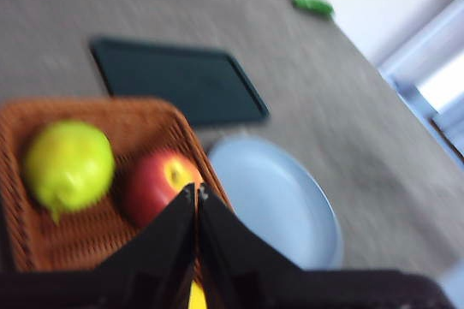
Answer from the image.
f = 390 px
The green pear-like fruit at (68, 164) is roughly 0.073 m across.
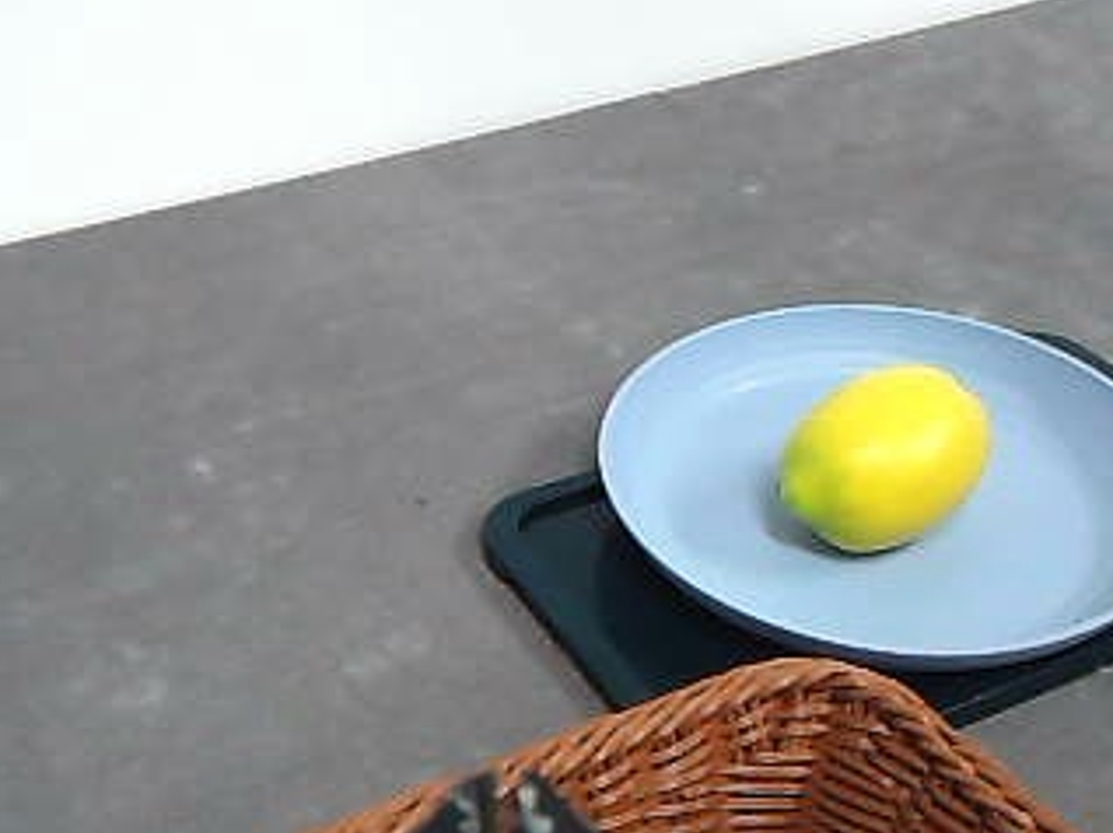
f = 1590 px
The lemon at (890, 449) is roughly 0.069 m across.
